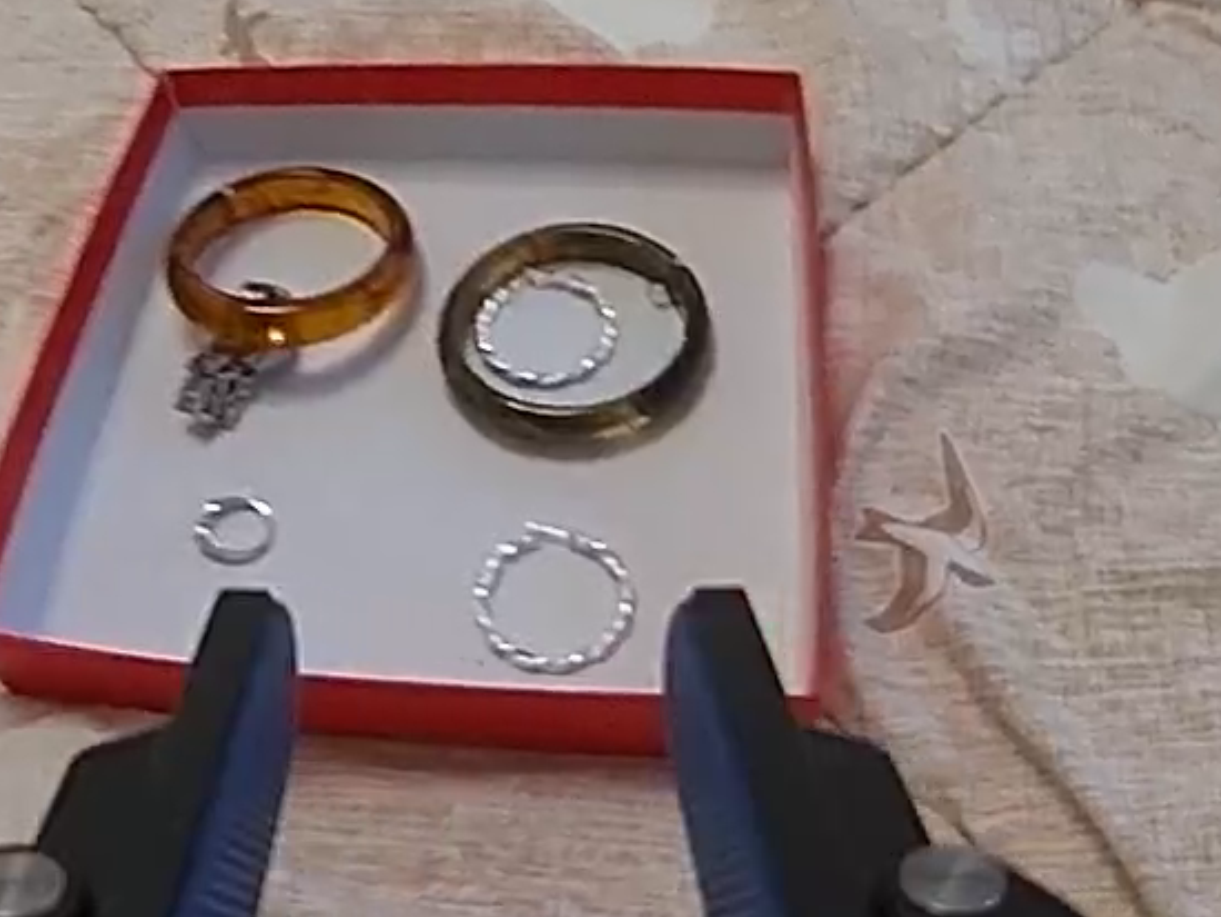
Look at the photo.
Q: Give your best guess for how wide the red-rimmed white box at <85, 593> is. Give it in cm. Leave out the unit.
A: 21.8
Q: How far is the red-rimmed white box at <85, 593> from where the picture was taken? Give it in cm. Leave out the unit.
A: 34.3
